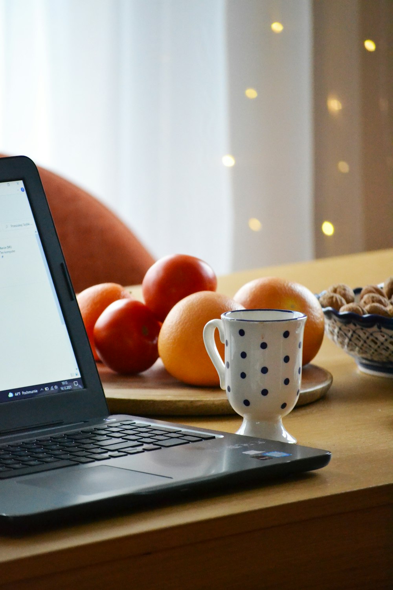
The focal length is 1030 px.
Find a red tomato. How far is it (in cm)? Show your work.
Position in the image: (175, 282)
Edges: (143, 298), (208, 265)
Size in pixels = √((208 - 143)² + (298 - 265)²) = 73 px
Physical size ≈ 8.5 cm
Distance = focal length × physical size / size in pixels = 1030 × 8.5 / 73 = 119.9 cm
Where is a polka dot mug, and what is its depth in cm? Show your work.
Position in the image: (259, 365)
Edges: (251, 309), (270, 439)
Size in pixels = √((270 - 251)² + (439 - 309)²) = 131 px
Physical size ≈ 11.7 cm
Distance = focal length × physical size / size in pixels = 1030 × 11.7 / 131 = 92.0 cm
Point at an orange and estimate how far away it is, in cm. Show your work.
Position in the image: (190, 337)
Edges: (181, 380), (204, 291)
Size in pixels = √((204 - 181)² + (380 - 291)²) = 92 px
Physical size ≈ 9.8 cm
Distance = focal length × physical size / size in pixels = 1030 × 9.8 / 92 = 109.7 cm
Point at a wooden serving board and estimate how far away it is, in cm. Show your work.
Position in the image: (184, 396)
Edges: (106, 394), (329, 387)
Size in pixels = √((329 - 106)² + (394 - 387)²) = 223 px
Physical size ≈ 23.1 cm
Distance = focal length × physical size / size in pixels = 1030 × 23.1 / 223 = 106.7 cm
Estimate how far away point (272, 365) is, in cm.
91.5
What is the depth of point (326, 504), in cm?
79.2
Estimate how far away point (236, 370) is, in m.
0.927
